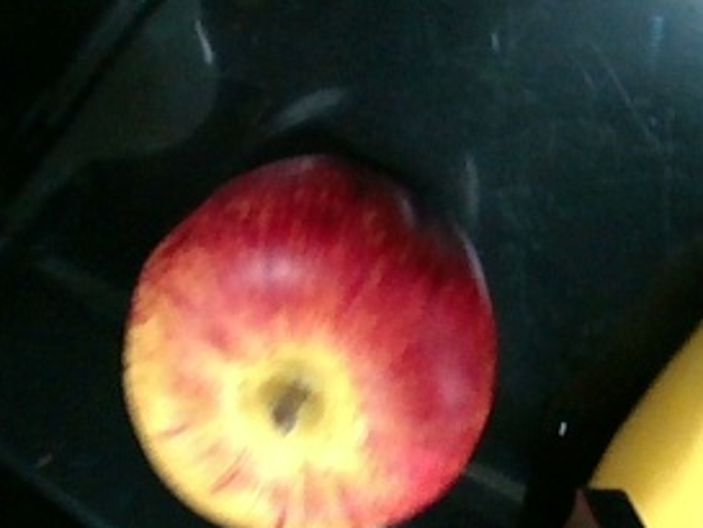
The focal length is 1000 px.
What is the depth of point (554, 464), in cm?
25.2
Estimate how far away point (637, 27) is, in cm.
21.9
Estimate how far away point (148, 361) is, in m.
0.182
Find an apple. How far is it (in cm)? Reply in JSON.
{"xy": [310, 346], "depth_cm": 17.5}
